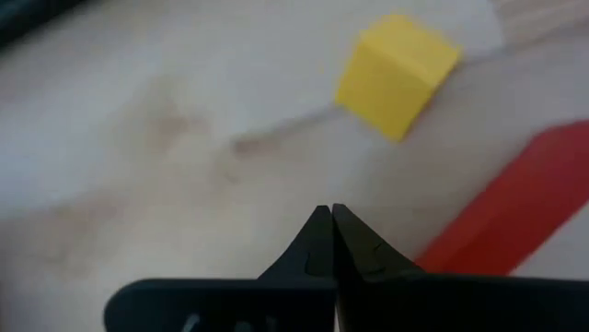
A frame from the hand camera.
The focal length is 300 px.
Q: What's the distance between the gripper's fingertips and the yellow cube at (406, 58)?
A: about 2.5 inches
